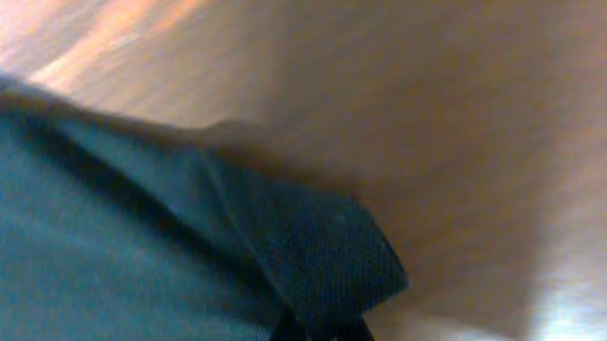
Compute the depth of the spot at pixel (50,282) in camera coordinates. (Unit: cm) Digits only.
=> 13.0
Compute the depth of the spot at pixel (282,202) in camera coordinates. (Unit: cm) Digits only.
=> 9.8
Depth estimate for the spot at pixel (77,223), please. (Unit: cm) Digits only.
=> 12.1
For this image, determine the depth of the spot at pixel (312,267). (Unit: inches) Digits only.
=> 3.8
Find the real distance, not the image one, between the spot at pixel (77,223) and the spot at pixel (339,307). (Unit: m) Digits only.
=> 0.083
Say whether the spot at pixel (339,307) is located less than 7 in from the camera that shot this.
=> yes
